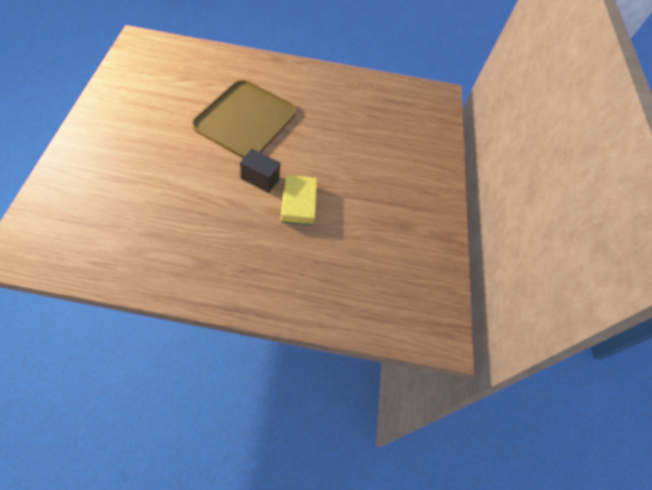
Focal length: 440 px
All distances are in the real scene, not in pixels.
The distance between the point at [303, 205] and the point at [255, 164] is 5 inches.
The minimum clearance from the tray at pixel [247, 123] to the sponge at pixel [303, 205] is 4 inches.
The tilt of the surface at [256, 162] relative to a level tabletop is 1 degree.
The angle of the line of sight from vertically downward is 31 degrees.
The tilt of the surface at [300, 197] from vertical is 90 degrees.
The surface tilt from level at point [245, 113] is 0 degrees.
